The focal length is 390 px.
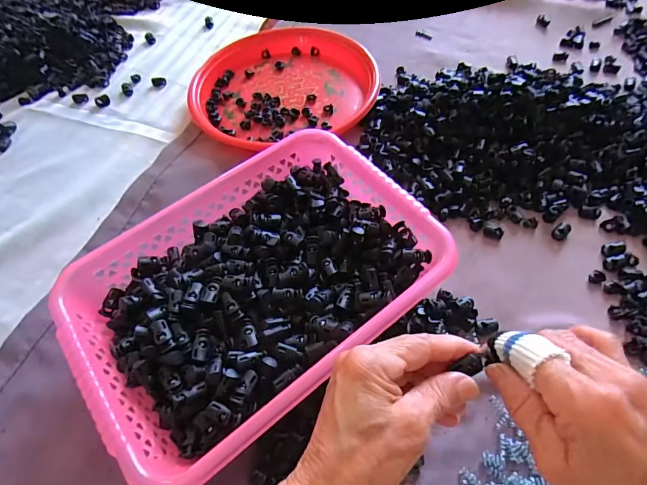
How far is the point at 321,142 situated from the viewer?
42.1cm

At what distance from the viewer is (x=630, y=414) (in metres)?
0.176

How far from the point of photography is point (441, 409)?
0.220m

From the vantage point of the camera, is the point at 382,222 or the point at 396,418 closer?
the point at 396,418

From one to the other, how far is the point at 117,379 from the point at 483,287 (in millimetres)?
345

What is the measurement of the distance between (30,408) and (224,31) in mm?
600

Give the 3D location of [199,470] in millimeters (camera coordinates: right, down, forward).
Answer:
(-83, 152, 263)

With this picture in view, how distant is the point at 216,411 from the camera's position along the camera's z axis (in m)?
0.298

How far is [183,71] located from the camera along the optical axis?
61.8 centimetres

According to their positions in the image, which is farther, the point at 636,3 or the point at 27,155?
the point at 636,3

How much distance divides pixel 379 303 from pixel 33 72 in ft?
2.041

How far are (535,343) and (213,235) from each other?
28.4 centimetres

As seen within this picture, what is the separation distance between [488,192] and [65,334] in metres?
0.433

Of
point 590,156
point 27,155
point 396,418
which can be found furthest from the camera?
point 27,155

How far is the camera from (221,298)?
344 mm

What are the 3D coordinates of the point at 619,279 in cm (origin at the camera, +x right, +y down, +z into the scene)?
(29.9, 3.8, 39.8)

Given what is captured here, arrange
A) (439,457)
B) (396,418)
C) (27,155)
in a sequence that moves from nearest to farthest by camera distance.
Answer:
1. (396,418)
2. (439,457)
3. (27,155)

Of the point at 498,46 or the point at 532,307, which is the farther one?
the point at 498,46

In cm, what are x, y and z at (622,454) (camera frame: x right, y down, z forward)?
(13.0, 9.2, 17.2)

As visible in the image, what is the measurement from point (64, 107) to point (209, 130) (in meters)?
0.255

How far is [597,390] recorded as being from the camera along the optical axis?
18.1cm

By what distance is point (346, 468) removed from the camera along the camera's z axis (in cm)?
19.4

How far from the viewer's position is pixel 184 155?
0.504 meters
